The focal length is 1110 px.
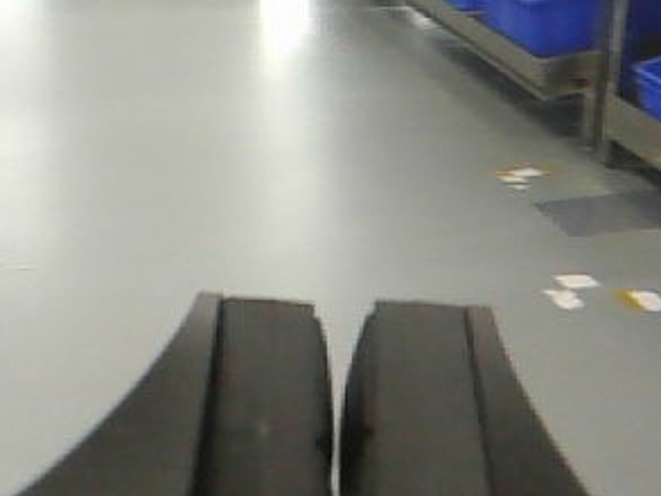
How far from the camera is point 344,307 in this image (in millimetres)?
1969

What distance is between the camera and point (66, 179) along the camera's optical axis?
2.408m

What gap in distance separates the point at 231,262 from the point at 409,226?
0.388 m

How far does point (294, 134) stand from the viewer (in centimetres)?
268.9

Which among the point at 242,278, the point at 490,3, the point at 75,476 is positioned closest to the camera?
the point at 75,476

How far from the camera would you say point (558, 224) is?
7.543 ft

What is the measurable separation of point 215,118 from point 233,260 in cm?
76.9

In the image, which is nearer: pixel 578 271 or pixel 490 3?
pixel 578 271

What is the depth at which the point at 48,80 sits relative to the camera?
3.034m

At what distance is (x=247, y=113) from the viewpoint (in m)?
2.816

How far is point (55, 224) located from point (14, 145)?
1.544 feet

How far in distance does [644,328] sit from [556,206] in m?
0.486

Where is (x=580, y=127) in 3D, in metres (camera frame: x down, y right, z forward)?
(-0.304, 0.629, 2.802)

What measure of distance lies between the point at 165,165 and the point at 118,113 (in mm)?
373

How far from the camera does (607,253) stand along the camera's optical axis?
2.191 m

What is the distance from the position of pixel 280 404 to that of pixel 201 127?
8.720 feet

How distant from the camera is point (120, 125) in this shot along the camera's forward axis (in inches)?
107.40

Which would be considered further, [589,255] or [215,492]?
[589,255]

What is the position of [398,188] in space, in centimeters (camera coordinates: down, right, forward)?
(-13.0, 14.7, 242.4)

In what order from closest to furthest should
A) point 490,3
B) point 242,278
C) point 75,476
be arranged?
point 75,476
point 242,278
point 490,3

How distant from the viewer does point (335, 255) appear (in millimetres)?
2129

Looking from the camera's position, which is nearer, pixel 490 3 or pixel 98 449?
pixel 98 449

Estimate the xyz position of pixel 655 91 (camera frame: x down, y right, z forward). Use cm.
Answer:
(-33.6, 69.4, 238.2)
